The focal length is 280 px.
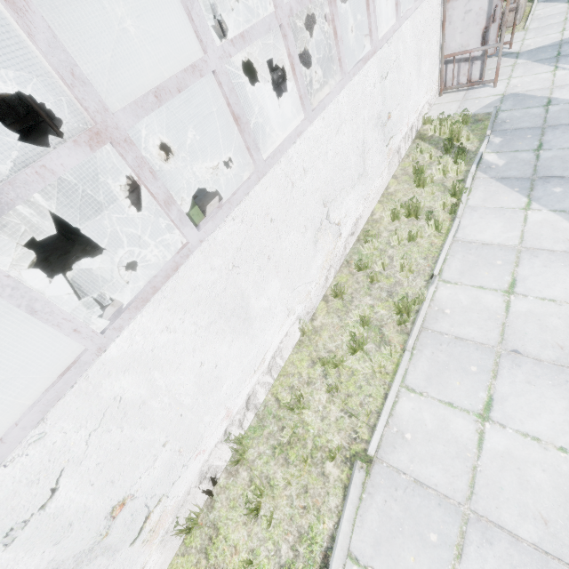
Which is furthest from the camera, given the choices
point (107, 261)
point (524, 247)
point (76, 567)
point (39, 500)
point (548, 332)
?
point (107, 261)

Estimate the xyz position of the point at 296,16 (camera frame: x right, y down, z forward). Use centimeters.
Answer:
(56, -1256, 1334)

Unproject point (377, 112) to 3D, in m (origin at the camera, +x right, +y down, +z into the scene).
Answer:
(1.90, -3.51, 5.81)

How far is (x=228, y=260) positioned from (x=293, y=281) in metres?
1.47

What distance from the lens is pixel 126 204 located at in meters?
8.45

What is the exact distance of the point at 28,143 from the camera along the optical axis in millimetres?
8328

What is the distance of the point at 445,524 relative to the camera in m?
2.99

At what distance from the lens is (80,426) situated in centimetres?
240

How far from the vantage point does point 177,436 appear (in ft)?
10.8

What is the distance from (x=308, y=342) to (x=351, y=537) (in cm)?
257

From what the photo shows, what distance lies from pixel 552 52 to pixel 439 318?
10.2 m

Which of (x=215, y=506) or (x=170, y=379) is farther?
(x=215, y=506)

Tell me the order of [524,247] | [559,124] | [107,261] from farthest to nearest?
[107,261] > [559,124] > [524,247]

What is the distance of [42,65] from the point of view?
14766mm

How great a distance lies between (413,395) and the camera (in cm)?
388

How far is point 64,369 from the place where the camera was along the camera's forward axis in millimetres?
2312

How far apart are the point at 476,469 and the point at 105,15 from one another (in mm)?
25314

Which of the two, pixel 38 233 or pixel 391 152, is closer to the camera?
pixel 391 152

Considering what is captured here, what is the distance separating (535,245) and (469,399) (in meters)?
2.94

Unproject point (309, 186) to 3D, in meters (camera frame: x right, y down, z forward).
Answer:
(0.39, -1.52, 4.41)

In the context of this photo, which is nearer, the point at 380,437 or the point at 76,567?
the point at 76,567

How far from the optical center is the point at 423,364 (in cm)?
409

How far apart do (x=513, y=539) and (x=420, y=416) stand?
1284 millimetres
